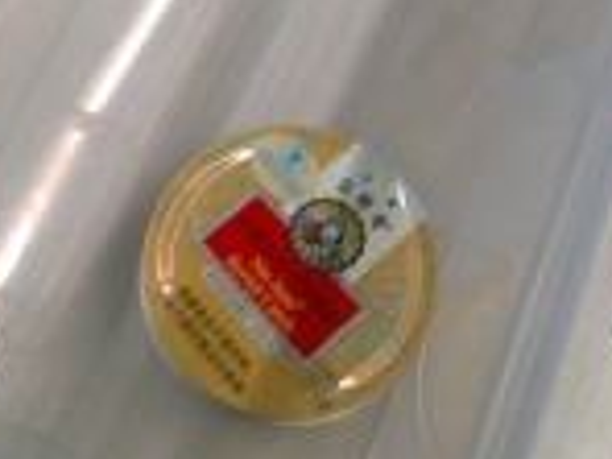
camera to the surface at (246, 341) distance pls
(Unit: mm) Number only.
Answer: 205
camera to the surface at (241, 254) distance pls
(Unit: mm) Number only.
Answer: 209
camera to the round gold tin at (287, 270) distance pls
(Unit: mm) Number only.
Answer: 209
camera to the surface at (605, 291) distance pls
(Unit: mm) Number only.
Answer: 247
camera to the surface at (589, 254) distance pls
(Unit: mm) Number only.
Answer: 249
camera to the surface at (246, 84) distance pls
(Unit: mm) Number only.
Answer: 252
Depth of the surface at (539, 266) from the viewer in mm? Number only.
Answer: 246
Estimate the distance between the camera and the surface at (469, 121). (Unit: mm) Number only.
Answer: 255
